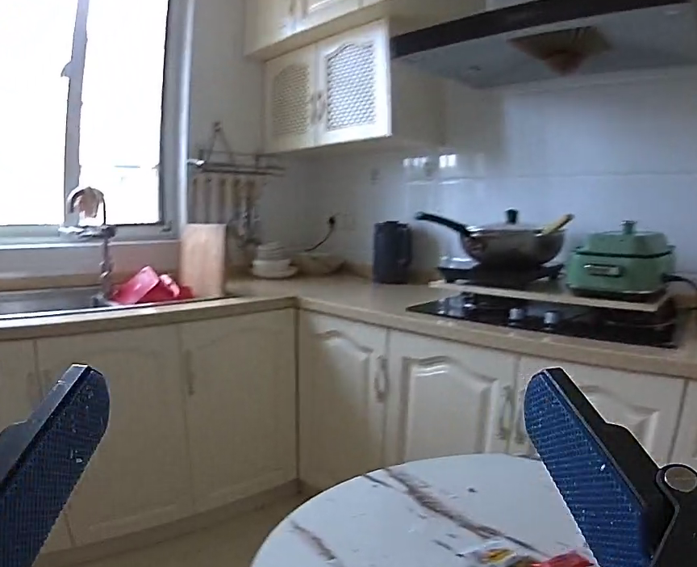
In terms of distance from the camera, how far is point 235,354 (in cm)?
155.7

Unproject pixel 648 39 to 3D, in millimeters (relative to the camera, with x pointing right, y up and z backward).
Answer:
(804, 605, -1021)

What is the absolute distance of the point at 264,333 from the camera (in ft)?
5.334

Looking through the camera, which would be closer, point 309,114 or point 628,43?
point 628,43

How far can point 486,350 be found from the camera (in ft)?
3.898

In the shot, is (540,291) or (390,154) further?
(390,154)

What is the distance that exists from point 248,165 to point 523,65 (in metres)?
1.272

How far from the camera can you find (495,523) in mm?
556

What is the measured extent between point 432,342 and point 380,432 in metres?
0.369

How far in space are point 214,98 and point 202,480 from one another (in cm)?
155.2

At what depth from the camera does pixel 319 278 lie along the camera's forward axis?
2108 mm

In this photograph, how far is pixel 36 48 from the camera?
1.560 meters

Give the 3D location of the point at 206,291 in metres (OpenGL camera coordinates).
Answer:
(-0.487, -0.031, -1.680)

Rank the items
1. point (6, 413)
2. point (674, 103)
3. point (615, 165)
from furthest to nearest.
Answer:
point (615, 165) → point (674, 103) → point (6, 413)

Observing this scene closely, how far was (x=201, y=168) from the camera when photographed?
1991 millimetres

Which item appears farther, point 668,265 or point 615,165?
point 615,165

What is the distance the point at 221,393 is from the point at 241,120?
122.4cm

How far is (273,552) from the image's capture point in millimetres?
508

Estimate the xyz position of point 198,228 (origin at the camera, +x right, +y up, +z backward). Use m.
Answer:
(-0.537, 0.193, -1.723)

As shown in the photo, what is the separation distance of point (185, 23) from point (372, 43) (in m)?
0.874

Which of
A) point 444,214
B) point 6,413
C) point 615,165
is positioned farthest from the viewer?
point 444,214

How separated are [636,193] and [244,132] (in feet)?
5.336

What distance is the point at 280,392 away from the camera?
5.611 ft
